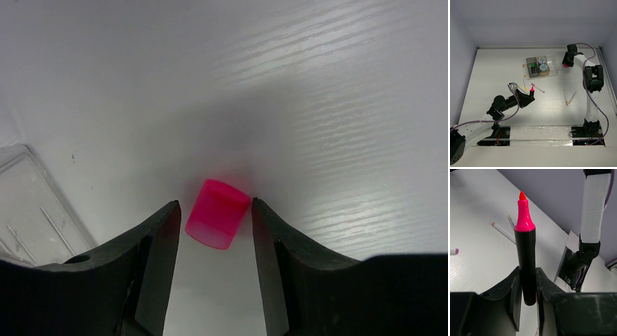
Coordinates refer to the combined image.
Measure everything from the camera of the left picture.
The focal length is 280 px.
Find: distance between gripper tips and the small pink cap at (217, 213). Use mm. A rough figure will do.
About 4 mm.
